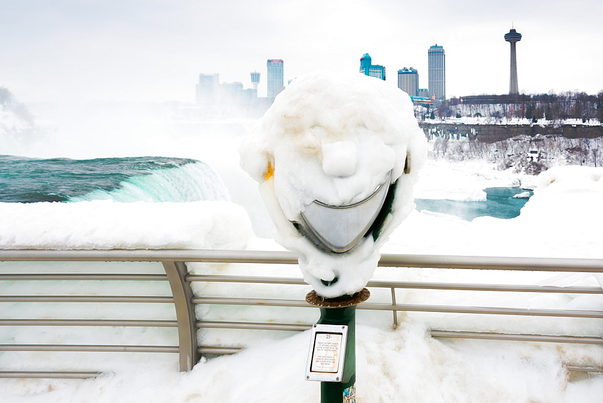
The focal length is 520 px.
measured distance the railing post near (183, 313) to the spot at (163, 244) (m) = 0.5
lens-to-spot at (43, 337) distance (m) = 3.6
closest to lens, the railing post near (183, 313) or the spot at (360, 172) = spot at (360, 172)
